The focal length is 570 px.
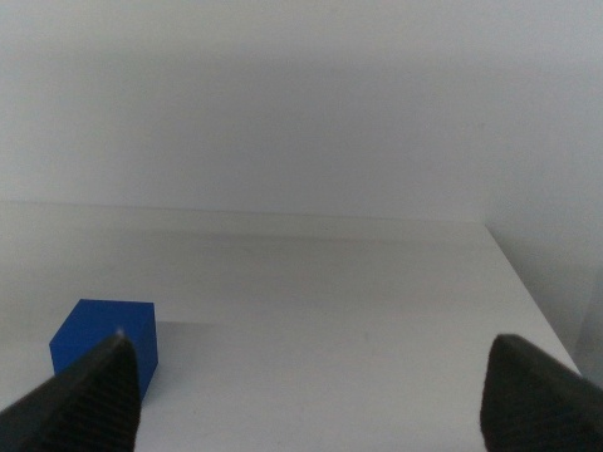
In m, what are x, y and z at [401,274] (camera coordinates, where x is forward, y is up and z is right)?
(0.553, -0.047, 0.096)

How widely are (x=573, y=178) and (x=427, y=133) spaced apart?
0.170 meters

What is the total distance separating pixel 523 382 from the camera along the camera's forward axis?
0.103 metres

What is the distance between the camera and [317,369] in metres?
0.413

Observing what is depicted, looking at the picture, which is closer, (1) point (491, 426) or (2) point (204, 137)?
(1) point (491, 426)

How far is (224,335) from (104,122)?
1.006ft

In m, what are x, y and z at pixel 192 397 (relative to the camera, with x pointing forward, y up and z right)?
(0.377, -0.115, -0.073)

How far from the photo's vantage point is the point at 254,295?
0.503 meters

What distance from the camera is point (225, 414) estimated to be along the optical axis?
1.196 ft

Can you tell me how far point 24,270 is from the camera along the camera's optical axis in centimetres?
51.7

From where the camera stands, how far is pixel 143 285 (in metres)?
0.507

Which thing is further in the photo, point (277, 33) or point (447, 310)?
point (277, 33)

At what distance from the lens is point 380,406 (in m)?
0.383

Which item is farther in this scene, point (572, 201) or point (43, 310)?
point (572, 201)

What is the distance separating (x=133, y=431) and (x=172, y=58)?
20.83 inches

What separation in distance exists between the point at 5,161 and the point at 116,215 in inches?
5.50

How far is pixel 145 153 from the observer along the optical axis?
0.631 m

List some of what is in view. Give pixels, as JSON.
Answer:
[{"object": "blue cube", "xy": [104, 339]}]
